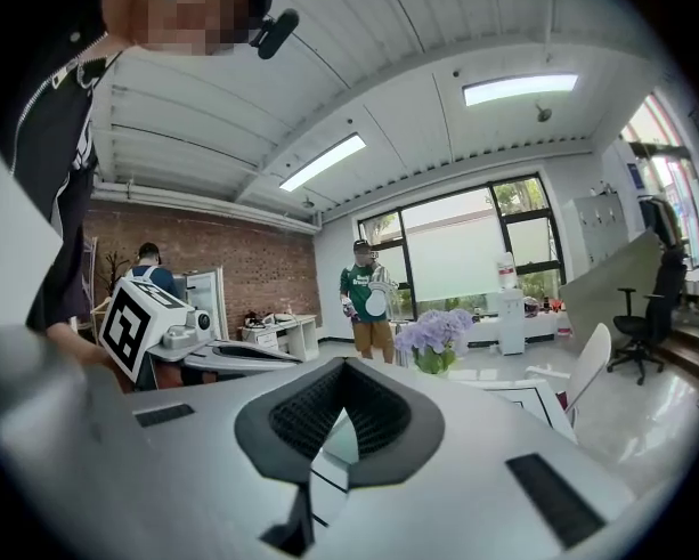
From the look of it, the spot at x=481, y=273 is 2.31 m from the camera.
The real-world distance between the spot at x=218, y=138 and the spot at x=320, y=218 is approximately 2.43 m.
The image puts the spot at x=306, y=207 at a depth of 2.53 m.
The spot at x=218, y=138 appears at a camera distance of 1.28 m.
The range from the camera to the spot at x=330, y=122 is 1.41 m.
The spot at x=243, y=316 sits 2.43 m from the camera.
